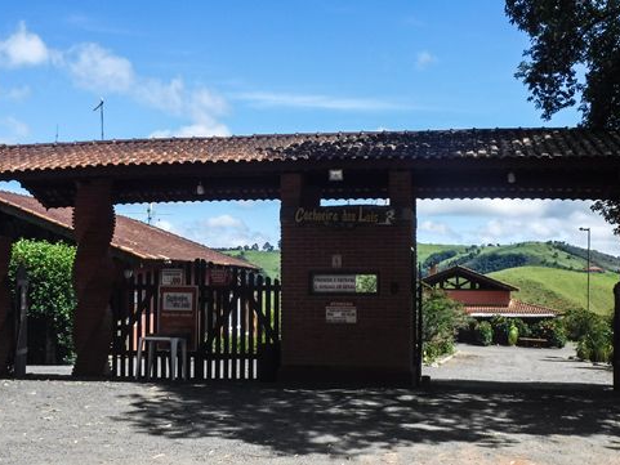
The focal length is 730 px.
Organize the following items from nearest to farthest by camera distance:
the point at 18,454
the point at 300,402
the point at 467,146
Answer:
the point at 18,454 → the point at 300,402 → the point at 467,146

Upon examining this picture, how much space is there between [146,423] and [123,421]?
303mm

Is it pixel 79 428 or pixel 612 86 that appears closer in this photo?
pixel 79 428

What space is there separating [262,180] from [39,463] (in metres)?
7.90

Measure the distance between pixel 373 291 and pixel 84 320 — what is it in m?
5.07

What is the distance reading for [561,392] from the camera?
11.5 metres

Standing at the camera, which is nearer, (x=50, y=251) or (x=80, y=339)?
(x=80, y=339)

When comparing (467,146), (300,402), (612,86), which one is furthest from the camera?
(612,86)

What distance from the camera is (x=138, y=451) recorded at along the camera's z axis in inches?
282

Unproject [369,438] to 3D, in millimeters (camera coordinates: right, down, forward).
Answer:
(631, 2196, 7817)

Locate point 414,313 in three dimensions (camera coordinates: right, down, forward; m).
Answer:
(1.82, 1.42, 12.84)

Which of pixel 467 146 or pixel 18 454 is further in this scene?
pixel 467 146

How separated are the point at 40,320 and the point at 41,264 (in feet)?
4.96

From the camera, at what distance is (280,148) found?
12804mm

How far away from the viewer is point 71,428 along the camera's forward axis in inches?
326

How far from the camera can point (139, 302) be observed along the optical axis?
13.0m

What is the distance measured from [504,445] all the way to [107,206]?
8.18 meters

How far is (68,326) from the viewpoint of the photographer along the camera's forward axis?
1915 cm

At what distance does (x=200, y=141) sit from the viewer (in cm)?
1411

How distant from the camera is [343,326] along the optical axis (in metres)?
11.9

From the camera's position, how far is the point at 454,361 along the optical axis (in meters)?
27.2

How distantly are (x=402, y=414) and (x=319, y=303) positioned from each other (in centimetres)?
312

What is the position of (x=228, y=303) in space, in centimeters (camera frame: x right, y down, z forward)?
(-140, 122, 1262)
